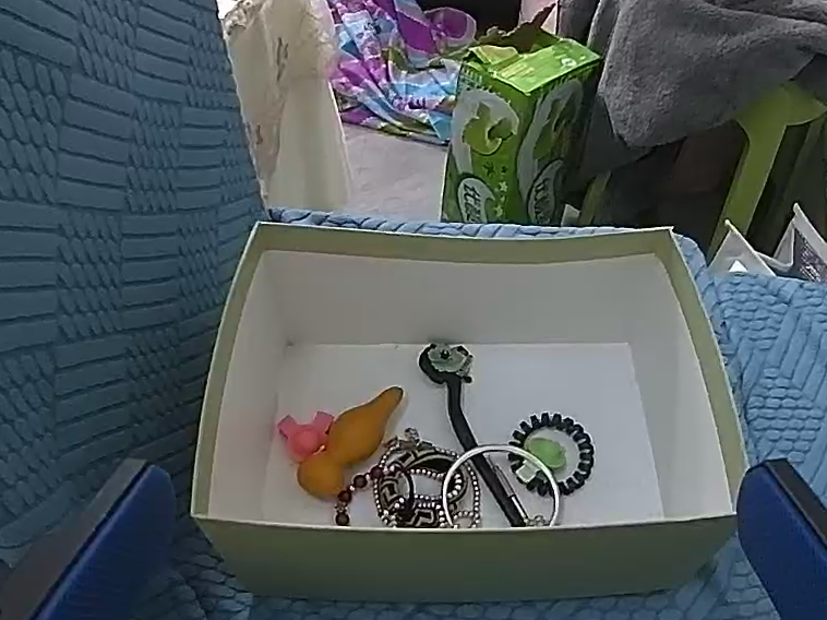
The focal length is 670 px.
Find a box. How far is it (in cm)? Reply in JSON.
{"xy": [592, 326], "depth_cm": 42.7}
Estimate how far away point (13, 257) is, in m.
0.224
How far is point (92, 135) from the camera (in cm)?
27.6
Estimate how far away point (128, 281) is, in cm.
31.7
